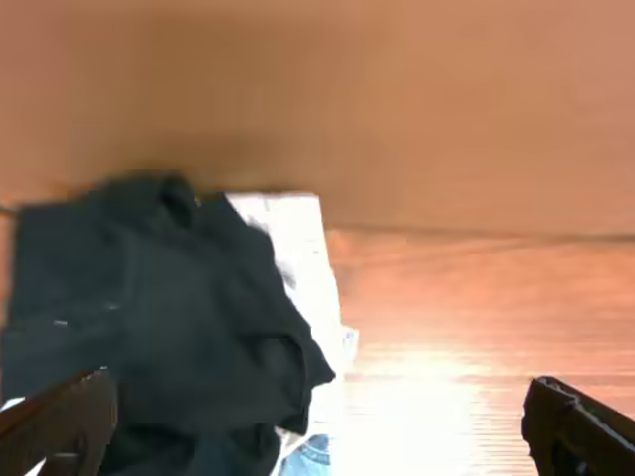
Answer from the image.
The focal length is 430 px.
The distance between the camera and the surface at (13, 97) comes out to 29.5 centimetres.
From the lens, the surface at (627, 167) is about 36.0 centimetres away.
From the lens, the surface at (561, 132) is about 31.8 centimetres away.
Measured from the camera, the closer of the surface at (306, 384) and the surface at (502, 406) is the surface at (306, 384).
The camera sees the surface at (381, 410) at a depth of 41.8 centimetres.
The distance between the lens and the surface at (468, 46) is 24.4 centimetres.
